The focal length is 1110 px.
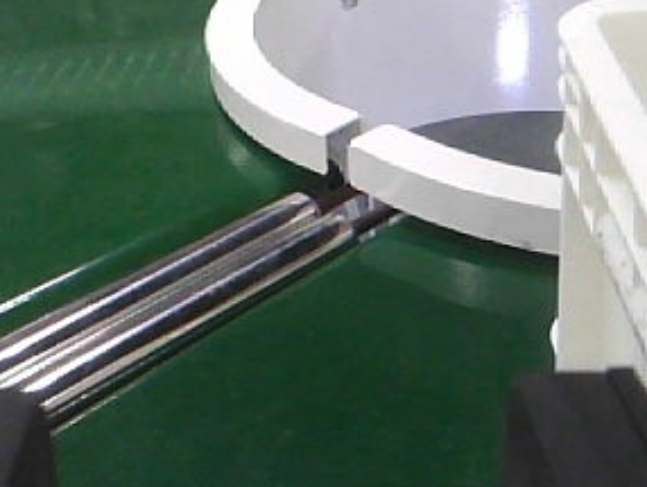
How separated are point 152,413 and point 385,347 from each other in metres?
0.128

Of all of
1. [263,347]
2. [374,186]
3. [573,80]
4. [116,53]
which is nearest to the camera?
[573,80]

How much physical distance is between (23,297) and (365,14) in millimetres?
556

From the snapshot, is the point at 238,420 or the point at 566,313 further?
the point at 238,420

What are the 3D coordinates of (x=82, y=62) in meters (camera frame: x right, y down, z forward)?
(-0.209, -0.157, 0.953)

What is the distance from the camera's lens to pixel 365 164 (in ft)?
2.331

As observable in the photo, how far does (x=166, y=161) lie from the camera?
2.601 ft

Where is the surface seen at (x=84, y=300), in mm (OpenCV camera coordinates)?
(-142, 34, 664)

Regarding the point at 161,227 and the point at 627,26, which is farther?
the point at 161,227

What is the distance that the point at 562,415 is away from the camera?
10.9 centimetres

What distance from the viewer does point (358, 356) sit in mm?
603

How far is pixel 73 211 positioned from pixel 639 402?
2.181 feet

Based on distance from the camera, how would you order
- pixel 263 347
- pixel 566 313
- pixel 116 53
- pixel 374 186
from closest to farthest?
1. pixel 566 313
2. pixel 263 347
3. pixel 374 186
4. pixel 116 53

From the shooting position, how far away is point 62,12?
1.052 metres

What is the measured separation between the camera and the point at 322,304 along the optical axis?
64.3 centimetres

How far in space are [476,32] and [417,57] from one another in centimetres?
6.8

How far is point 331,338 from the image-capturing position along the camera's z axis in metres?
0.616

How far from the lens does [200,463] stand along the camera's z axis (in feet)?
1.796

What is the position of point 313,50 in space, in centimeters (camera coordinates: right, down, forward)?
(-1.0, -18.6, 106.5)

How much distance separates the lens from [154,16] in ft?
3.371

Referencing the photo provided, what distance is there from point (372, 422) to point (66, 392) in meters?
0.164

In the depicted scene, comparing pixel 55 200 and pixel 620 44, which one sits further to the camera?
pixel 55 200

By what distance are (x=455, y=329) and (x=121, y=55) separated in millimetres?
471
